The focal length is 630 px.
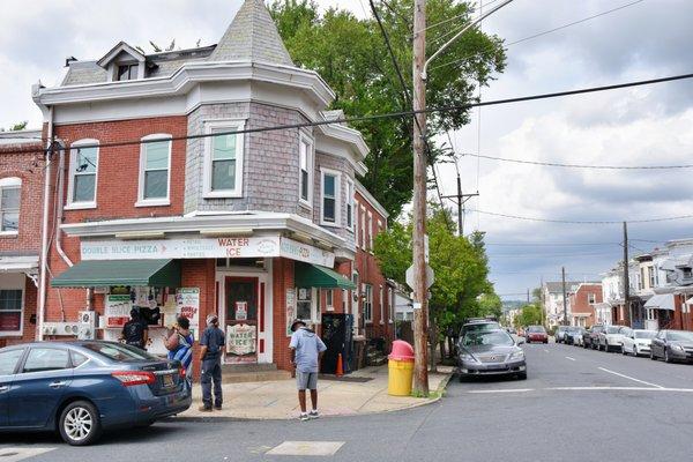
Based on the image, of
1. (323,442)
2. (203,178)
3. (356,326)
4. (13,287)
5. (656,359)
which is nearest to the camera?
(323,442)

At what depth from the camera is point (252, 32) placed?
56.8 feet

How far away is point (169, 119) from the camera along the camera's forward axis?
17.3 metres

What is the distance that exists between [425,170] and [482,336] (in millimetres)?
6886

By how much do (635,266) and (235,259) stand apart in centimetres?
5455

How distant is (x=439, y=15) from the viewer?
35.4 m

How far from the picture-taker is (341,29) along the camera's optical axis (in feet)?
119

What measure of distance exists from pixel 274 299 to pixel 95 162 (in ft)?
21.7

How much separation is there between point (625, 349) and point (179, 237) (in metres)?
27.0

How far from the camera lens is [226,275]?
52.4 feet

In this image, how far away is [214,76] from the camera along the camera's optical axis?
1592cm

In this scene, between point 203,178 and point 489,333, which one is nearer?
point 203,178

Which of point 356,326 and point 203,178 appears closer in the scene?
point 203,178

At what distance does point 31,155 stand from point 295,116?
26.5ft

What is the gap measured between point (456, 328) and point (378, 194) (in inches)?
434

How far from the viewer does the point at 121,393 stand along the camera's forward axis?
896 cm

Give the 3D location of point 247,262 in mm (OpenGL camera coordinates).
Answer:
(-2526, -812, -16219)

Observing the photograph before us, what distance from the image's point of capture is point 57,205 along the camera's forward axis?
17.8 meters

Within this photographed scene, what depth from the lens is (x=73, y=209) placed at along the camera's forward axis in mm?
17672

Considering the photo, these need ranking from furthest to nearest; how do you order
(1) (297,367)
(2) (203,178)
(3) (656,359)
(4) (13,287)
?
(3) (656,359), (4) (13,287), (2) (203,178), (1) (297,367)

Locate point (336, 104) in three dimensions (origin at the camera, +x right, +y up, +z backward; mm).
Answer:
(-535, 6894, -34562)

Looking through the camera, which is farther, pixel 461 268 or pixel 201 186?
pixel 461 268

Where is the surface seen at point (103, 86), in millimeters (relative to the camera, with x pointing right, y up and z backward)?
(-6644, 3961, -17328)
